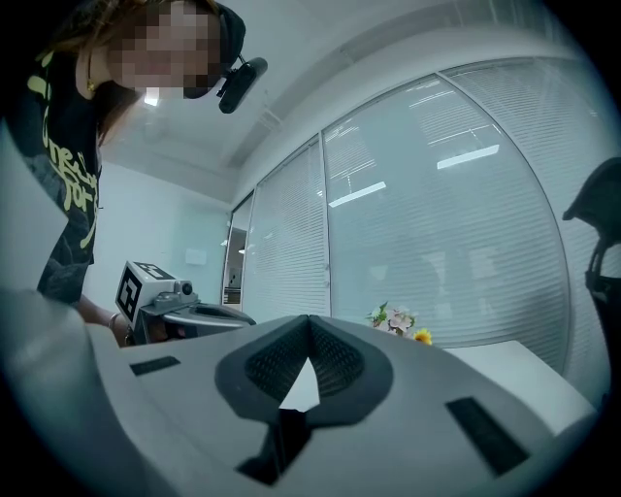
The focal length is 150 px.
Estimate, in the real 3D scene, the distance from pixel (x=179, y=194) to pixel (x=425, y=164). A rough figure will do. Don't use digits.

Two hundred ninety-eight centimetres

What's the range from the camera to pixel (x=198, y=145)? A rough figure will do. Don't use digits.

Two hundred seven centimetres

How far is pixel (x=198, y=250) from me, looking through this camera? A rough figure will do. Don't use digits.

One hundred eighty-nine centimetres

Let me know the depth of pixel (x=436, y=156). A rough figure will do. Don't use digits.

Fifty-one centimetres

